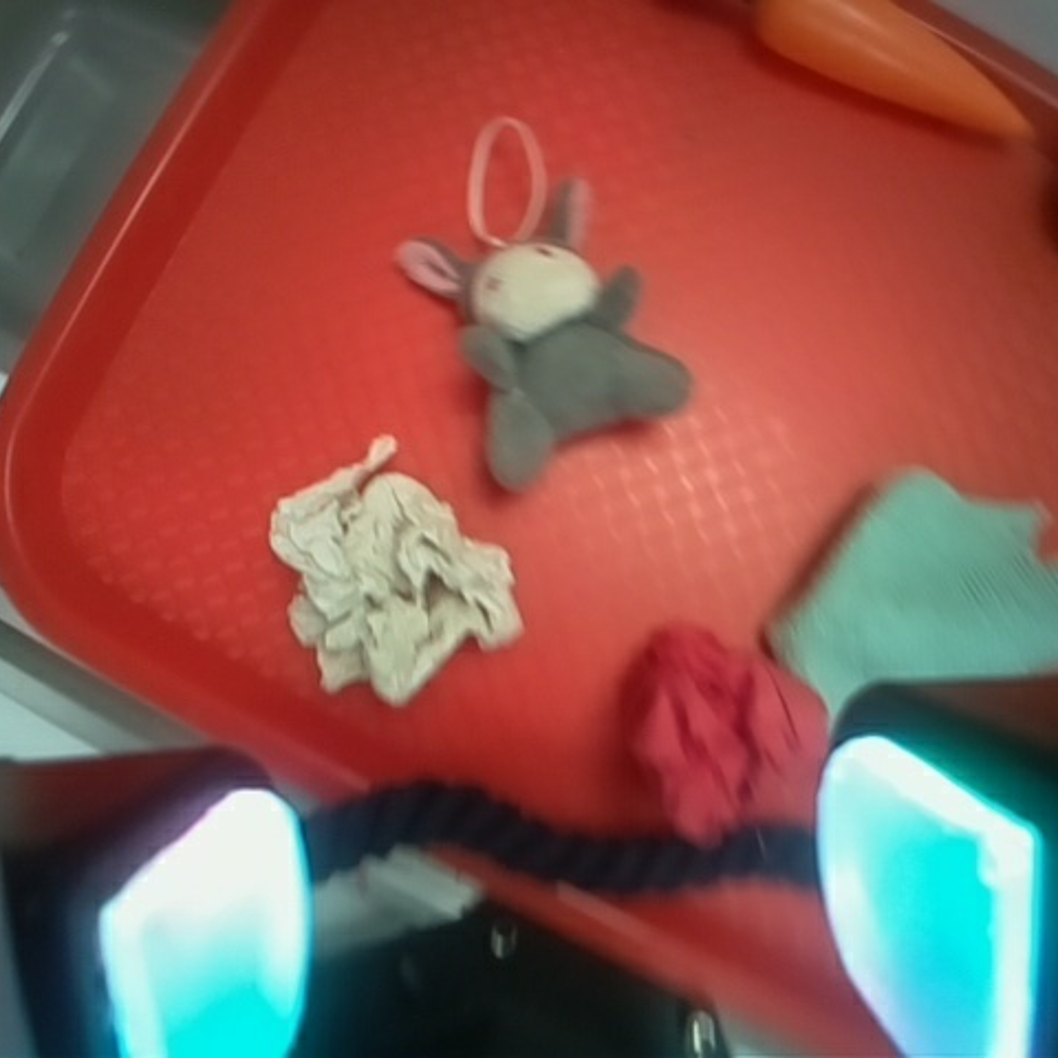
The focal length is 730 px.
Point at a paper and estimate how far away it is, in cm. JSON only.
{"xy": [391, 583], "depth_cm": 19.9}
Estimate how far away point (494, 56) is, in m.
0.221
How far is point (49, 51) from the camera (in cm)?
22.6
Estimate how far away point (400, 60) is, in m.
0.220
